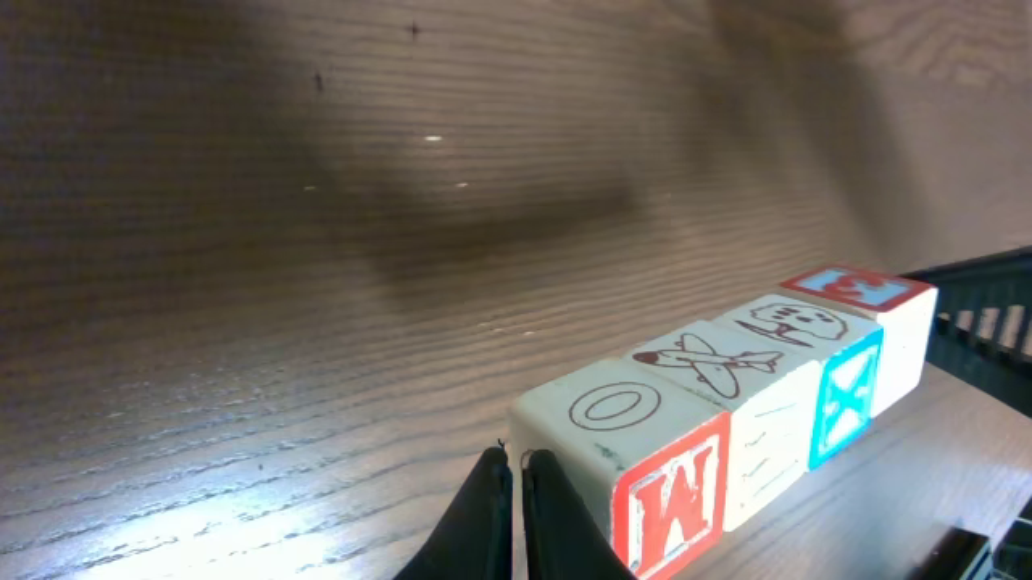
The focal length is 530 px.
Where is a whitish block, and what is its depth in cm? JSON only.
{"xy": [636, 435], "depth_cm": 9.2}
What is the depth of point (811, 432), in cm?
11.9
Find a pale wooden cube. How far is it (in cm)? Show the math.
Location: (744, 372)
Edges: (700, 322), (792, 482)
Size in the image = √((792 - 700)² + (482 - 322)²) = 185 px
Actual size ≈ 4.2 cm
Distance = focal length × actual size / size in the image = 530 × 4.2 / 185 = 12.0 cm
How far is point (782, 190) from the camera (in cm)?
29.9
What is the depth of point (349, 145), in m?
0.158
